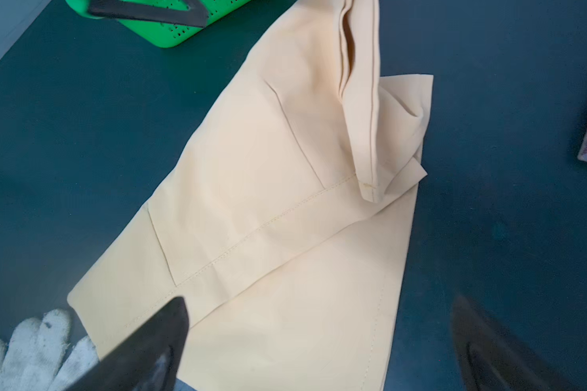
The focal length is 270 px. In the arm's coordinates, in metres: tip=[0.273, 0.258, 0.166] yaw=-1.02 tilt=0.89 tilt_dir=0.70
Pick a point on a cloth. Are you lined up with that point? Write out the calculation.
Cloth: at (269, 232)
Spot straight below the gripper: (346, 295)
Offset right in the image ≈ -0.072 m
Offset up in the image ≈ 0.053 m
Image right, in the arm's axes = (cos(yaw), sin(yaw)) = (cos(-1.02), sin(-1.02)) = (0.523, -0.852)
Image up, in the arm's axes = (-sin(yaw), cos(yaw)) = (0.852, 0.523)
Move = offset right * image right + offset up * image up = -0.072 * (0.523, -0.852) + 0.053 * (0.852, 0.523) = (0.007, 0.089) m
Goal = tip + move = (0.273, 0.258) + (0.007, 0.089) = (0.280, 0.347) m
Length of the move = sqrt(0.007^2 + 0.089^2) = 0.089 m
Lined up (within 0.02 m)? 0.089 >= 0.02, so no
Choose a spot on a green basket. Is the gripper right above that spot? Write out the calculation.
Green basket: at (216, 1)
Spot straight below the gripper: (346, 295)
Offset right in the image ≈ -0.149 m
Offset up in the image ≈ 0.325 m
Image right, in the arm's axes = (cos(yaw), sin(yaw)) = (cos(-1.02), sin(-1.02)) = (0.523, -0.852)
Image up, in the arm's axes = (-sin(yaw), cos(yaw)) = (0.852, 0.523)
Move = offset right * image right + offset up * image up = -0.149 * (0.523, -0.852) + 0.325 * (0.852, 0.523) = (0.199, 0.297) m
Goal = tip + move = (0.273, 0.258) + (0.199, 0.297) = (0.472, 0.555) m
Length of the move = sqrt(0.199^2 + 0.297^2) = 0.358 m
Lined up (within 0.02 m)? 0.358 >= 0.02, so no
